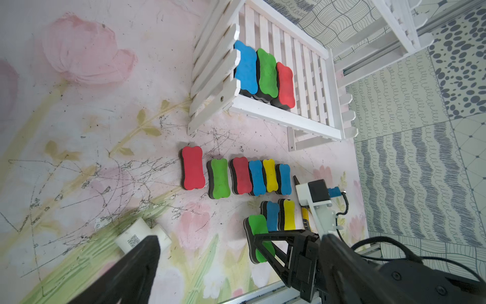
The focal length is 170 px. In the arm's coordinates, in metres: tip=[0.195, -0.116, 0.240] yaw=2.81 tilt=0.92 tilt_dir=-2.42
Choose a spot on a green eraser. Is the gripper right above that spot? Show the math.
Green eraser: pixel (220, 190)
Where the gripper would land: (164, 218)
Offset right in the picture: about 0.088 m
Offset up in the picture: about 0.044 m
Picture right, in the arm's axes = (cos(yaw), sin(yaw)) = (cos(2.81), sin(2.81)) = (-0.946, 0.326)
Picture up, in the arm's axes = (-sin(yaw), cos(yaw)) = (-0.326, -0.946)
Move = offset right * picture right + offset up * picture up = 0.088 * (-0.946, 0.326) + 0.044 * (-0.326, -0.946) = (-0.098, -0.013) m
Goal = tip + move = (0.195, -0.116) + (-0.098, -0.013) = (0.097, -0.129) m
Distance to move = sqrt((-0.098)^2 + (-0.013)^2) = 0.099 m
Lined up (within 0.02 m)? 0.099 >= 0.02, so no
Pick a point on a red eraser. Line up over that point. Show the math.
Red eraser: pixel (193, 181)
Where the gripper would land: (164, 218)
Offset right in the picture: about 0.035 m
Offset up in the picture: about 0.057 m
Picture right, in the arm's axes = (cos(yaw), sin(yaw)) = (cos(2.81), sin(2.81)) = (-0.946, 0.326)
Picture up, in the arm's axes = (-sin(yaw), cos(yaw)) = (-0.326, -0.946)
Move = offset right * picture right + offset up * picture up = 0.035 * (-0.946, 0.326) + 0.057 * (-0.326, -0.946) = (-0.052, -0.043) m
Goal = tip + move = (0.195, -0.116) + (-0.052, -0.043) = (0.143, -0.159) m
Distance to move = sqrt((-0.052)^2 + (-0.043)^2) = 0.067 m
Lined up already (within 0.02 m)? 0.067 >= 0.02, so no
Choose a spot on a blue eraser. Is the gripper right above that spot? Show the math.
Blue eraser: pixel (255, 166)
Where the gripper would land: (164, 218)
Offset right in the picture: about 0.173 m
Offset up in the picture: about 0.096 m
Picture right, in the arm's axes = (cos(yaw), sin(yaw)) = (cos(2.81), sin(2.81)) = (-0.946, 0.326)
Picture up, in the arm's axes = (-sin(yaw), cos(yaw)) = (-0.326, -0.946)
Move = offset right * picture right + offset up * picture up = 0.173 * (-0.946, 0.326) + 0.096 * (-0.326, -0.946) = (-0.195, -0.034) m
Goal = tip + move = (0.195, -0.116) + (-0.195, -0.034) = (0.000, -0.150) m
Distance to move = sqrt((-0.195)^2 + (-0.034)^2) = 0.198 m
Lined up (within 0.02 m)? 0.198 >= 0.02, so no
